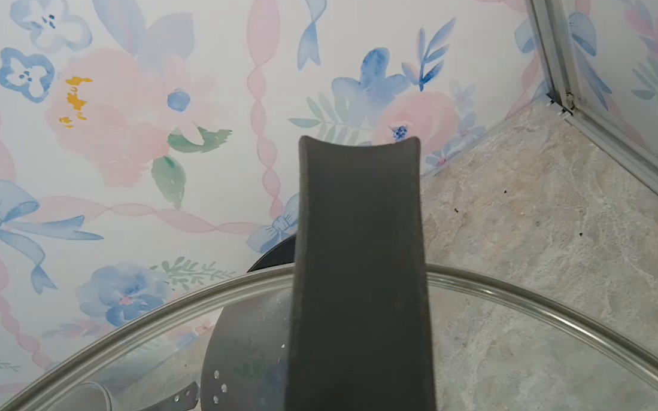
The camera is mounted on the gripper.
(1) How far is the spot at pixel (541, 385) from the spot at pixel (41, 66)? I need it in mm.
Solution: 679 millimetres
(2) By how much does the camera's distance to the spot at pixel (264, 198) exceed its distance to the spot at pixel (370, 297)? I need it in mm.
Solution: 594 millimetres
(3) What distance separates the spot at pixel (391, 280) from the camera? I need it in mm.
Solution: 94 millimetres
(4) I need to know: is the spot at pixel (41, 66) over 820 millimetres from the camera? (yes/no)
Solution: no
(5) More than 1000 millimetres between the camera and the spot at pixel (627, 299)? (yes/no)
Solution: no
